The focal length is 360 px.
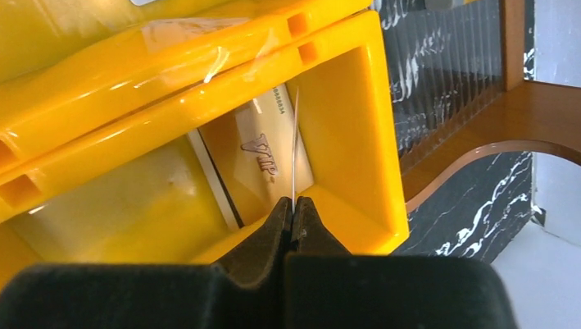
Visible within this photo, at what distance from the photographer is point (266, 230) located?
3.99 inches

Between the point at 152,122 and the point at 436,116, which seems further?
the point at 436,116

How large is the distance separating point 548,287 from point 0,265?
21.80 inches

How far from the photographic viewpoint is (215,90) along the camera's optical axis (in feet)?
0.34

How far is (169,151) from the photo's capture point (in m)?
0.18

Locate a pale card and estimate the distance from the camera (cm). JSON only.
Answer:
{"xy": [260, 162], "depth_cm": 20.6}

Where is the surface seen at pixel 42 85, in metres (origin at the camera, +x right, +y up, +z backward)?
(-0.073, 0.023, -0.108)

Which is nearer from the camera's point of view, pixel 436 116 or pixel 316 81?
pixel 316 81

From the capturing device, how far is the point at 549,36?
13.80 inches

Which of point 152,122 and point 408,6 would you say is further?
point 408,6

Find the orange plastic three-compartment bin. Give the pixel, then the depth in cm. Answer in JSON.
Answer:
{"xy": [358, 125], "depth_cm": 15.9}

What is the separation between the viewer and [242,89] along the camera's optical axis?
10.9 cm

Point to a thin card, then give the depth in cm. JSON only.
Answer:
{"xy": [295, 142], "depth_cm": 21.4}

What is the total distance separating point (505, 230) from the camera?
441 millimetres

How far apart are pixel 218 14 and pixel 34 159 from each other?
0.08 meters

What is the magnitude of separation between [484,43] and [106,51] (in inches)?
10.93

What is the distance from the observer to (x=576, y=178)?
1.340ft

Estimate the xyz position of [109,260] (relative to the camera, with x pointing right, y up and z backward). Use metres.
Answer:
(-0.091, -0.048, -0.184)

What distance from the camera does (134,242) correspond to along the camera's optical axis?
7.39 inches

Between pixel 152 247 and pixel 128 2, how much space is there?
0.12 m
